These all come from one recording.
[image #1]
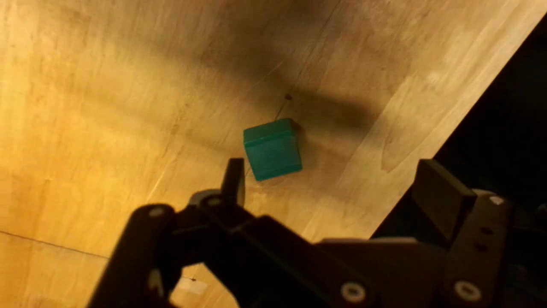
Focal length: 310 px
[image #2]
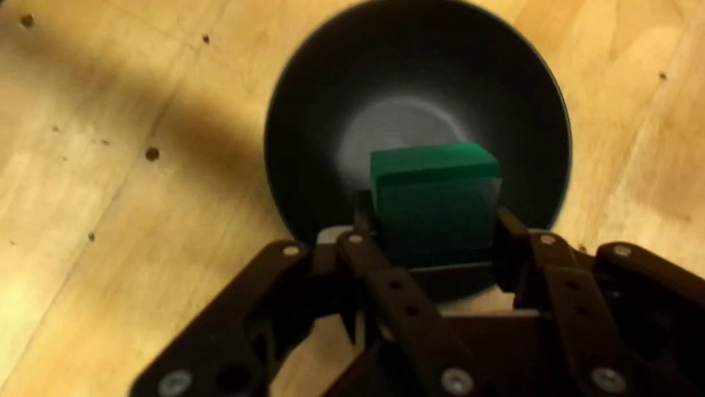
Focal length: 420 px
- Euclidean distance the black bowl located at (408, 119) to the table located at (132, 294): 23.9cm
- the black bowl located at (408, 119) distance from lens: 30.3cm
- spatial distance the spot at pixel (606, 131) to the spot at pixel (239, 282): 32.3cm
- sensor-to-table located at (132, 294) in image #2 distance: 30.4cm
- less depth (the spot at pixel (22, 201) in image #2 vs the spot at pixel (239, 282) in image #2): the spot at pixel (239, 282) in image #2
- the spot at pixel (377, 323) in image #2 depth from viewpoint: 8.9cm
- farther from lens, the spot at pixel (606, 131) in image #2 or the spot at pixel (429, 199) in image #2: the spot at pixel (606, 131) in image #2
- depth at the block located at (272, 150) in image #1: 25.4cm
